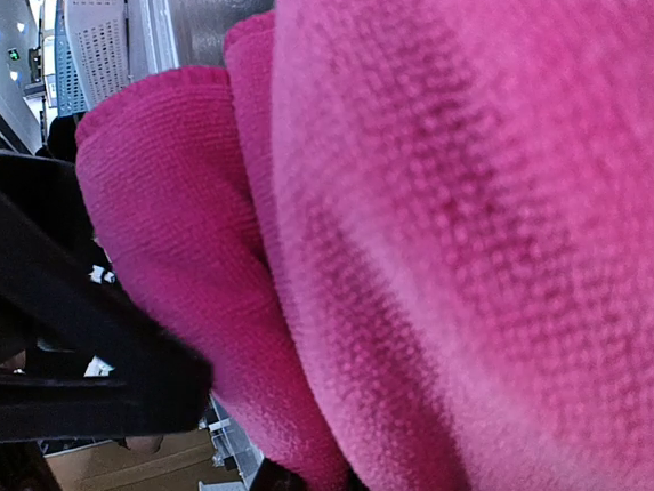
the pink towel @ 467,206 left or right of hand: right
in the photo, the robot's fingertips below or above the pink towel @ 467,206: below
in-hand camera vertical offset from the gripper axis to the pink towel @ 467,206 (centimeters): up by 7.1
